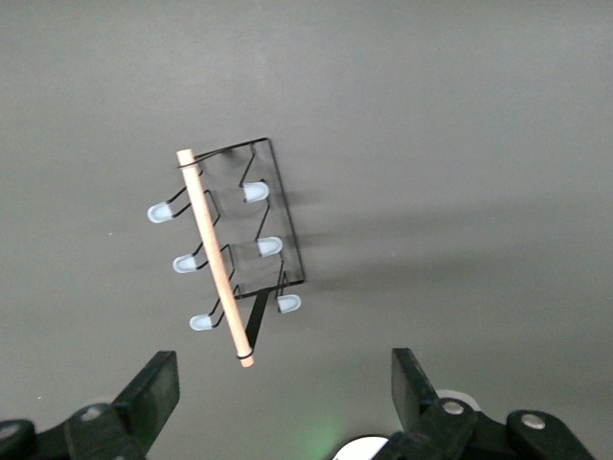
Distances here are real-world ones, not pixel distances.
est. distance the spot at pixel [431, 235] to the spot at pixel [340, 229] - 14 centimetres.
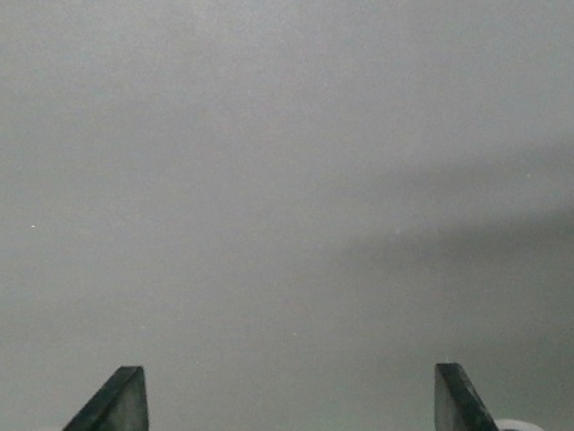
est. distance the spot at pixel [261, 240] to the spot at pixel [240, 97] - 17 centimetres.
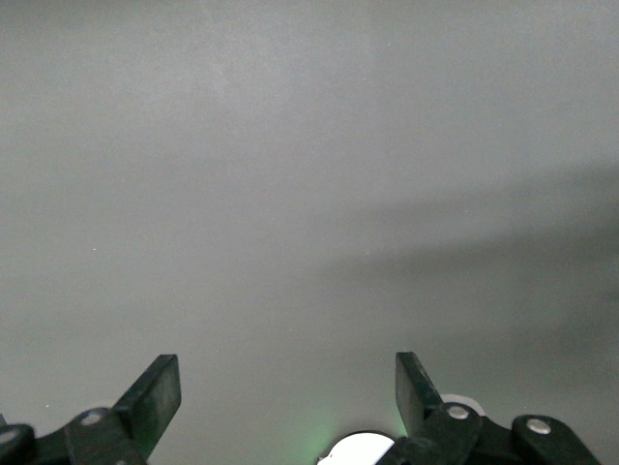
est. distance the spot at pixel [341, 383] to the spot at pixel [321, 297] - 17 centimetres.
